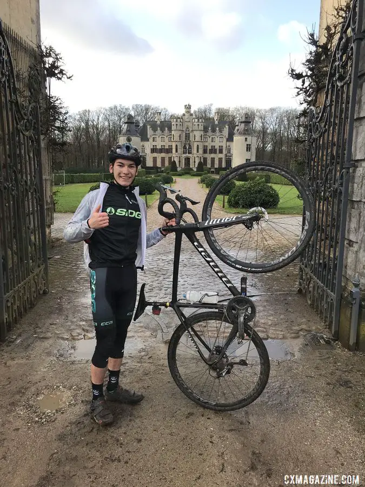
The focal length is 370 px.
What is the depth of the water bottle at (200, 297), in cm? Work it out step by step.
Edge pixels: (182, 296), (218, 297)
Actual size ~ 32.1 cm
Size in the image = sqrt((218 - 182)**2 + (297 - 296)**2) = 36 px
Distance from the camera = focal length * actual size / size in the image = 370 * 32.1 / 36 = 329.9 cm
